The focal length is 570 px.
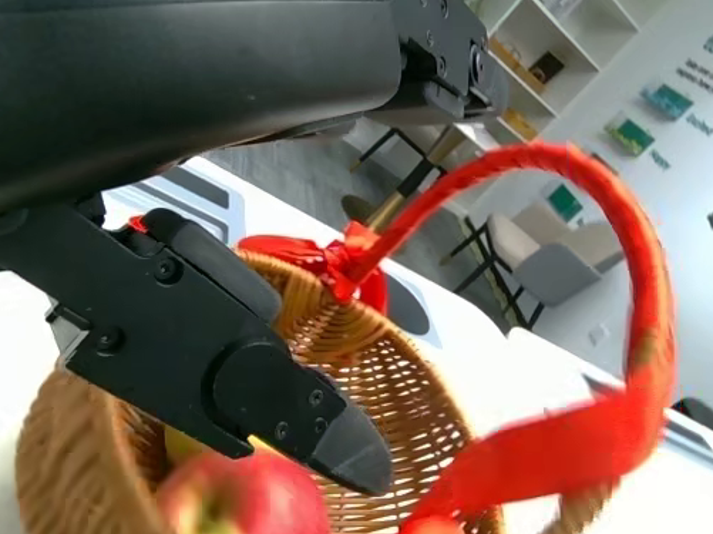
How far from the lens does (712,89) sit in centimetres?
283.3

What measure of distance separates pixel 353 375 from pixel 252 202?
308 millimetres

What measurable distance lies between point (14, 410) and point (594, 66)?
395.3cm

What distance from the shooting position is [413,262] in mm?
2900

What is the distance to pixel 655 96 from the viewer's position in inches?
122.68

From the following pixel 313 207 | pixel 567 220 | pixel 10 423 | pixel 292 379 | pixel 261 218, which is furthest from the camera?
pixel 567 220

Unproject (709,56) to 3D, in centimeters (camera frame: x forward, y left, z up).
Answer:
(291.5, -193.4, 115.6)

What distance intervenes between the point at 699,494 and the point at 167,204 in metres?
0.73

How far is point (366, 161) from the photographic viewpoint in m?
3.56

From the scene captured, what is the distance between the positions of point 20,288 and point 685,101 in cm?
342.8

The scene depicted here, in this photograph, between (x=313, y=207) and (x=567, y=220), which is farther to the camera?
(x=567, y=220)

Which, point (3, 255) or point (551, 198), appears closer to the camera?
point (3, 255)

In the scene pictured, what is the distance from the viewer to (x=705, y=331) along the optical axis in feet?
8.05

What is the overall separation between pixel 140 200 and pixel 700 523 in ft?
2.31

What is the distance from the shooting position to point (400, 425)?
0.942 ft

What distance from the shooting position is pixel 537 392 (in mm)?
584

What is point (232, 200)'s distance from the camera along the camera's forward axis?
0.54m

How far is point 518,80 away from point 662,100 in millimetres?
999

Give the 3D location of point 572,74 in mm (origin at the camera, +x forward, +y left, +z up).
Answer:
(3713, -1476, 1314)

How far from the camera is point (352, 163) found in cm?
334.0

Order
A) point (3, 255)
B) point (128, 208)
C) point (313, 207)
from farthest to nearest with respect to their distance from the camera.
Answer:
point (313, 207)
point (128, 208)
point (3, 255)

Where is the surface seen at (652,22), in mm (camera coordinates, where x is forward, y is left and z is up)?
(3312, -1832, 1519)

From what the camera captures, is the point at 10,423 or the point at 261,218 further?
the point at 261,218
